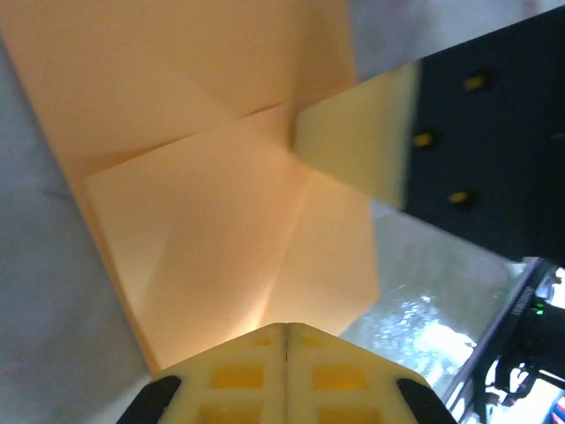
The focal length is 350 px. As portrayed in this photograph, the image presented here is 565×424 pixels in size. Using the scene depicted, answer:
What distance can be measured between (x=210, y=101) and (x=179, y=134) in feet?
0.04

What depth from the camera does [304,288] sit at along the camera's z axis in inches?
5.01

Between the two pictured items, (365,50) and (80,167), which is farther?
(365,50)

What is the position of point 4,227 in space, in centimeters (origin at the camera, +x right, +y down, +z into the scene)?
(-5.4, 0.3, 6.7)

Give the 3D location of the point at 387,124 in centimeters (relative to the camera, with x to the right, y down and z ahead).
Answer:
(2.6, -2.1, 8.4)

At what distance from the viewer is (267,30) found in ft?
0.32

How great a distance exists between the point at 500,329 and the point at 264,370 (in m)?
0.31

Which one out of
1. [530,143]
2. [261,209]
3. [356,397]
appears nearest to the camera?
[356,397]

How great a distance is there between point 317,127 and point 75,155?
6.3 cm

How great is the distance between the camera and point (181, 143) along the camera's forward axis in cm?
8.7

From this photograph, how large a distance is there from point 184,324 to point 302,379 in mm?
45

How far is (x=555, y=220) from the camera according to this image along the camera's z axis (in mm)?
85

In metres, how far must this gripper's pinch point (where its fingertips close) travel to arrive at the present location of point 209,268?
0.03

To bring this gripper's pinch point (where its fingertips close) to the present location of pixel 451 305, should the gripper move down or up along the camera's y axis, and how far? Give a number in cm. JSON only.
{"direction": "down", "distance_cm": 3.1}

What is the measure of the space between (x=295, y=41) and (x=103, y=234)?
77 mm

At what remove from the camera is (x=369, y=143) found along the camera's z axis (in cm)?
8.9

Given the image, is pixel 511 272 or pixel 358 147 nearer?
pixel 358 147

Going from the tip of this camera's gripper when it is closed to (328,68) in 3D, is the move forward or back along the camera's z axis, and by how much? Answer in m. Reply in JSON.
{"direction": "forward", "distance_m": 0.021}

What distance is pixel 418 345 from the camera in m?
0.20

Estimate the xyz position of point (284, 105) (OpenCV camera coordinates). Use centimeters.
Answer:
(0.1, -3.3, 10.7)

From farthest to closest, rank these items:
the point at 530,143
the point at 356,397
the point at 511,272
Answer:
the point at 511,272, the point at 530,143, the point at 356,397

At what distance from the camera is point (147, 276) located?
0.288 ft

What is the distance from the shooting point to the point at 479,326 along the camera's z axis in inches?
10.70

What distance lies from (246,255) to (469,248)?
0.595ft

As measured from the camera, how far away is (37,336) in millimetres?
74

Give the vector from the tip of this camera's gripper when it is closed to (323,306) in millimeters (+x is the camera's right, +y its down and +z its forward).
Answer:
(15, 7, 41)

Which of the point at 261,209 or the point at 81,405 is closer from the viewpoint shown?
the point at 81,405
